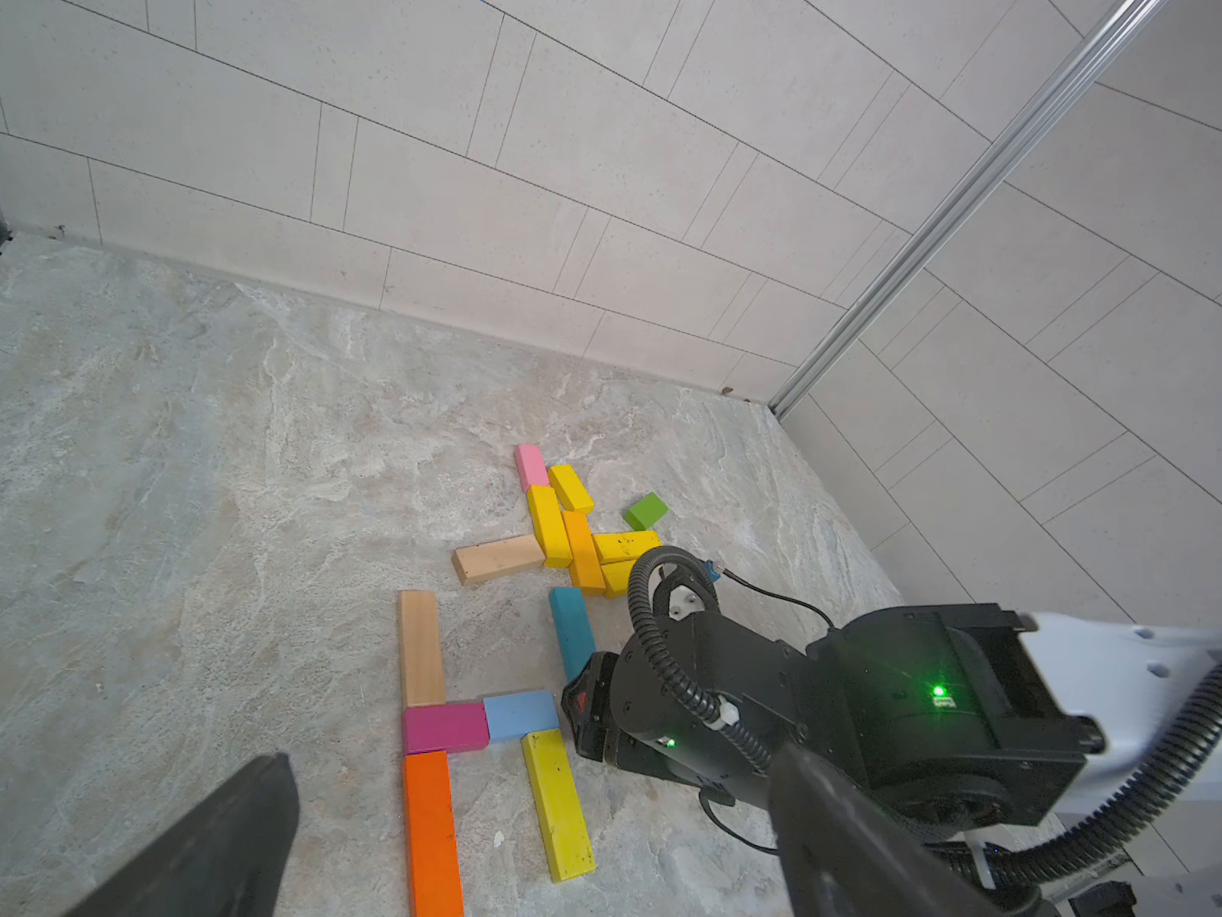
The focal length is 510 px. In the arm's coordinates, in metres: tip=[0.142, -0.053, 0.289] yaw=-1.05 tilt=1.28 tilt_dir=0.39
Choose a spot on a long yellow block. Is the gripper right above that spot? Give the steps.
Long yellow block: at (548, 766)
Spot straight below the gripper: below the image
Error right in the image: about 0.126 m
Error up in the image: about 0.095 m
Image right, in the arm's axes = (cos(yaw), sin(yaw)) = (cos(-1.05), sin(-1.05)) = (0.498, -0.867)
Image up, in the arm's axes = (-sin(yaw), cos(yaw)) = (0.867, 0.498)
Move = error right * image right + error up * image up = 0.126 * (0.498, -0.867) + 0.095 * (0.867, 0.498) = (0.145, -0.062) m
Goal = tip + move = (0.142, -0.053) + (0.145, -0.062) = (0.287, -0.115) m
Length of the move = sqrt(0.145^2 + (-0.062)^2) = 0.158 m
Lined up (within 0.02 m)? 0.158 >= 0.02, so no
